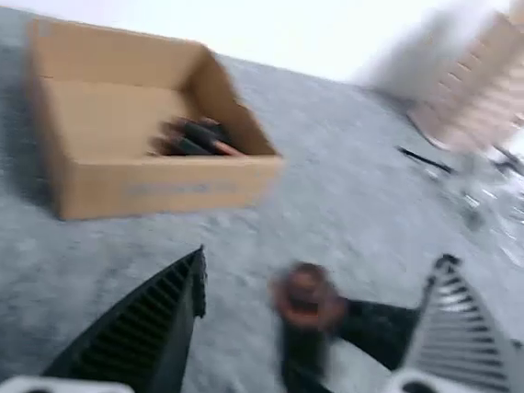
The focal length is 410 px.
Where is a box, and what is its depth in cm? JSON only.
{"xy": [106, 86], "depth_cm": 35.9}
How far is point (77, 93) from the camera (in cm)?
33.8
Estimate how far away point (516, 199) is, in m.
0.499
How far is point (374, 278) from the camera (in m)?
0.331
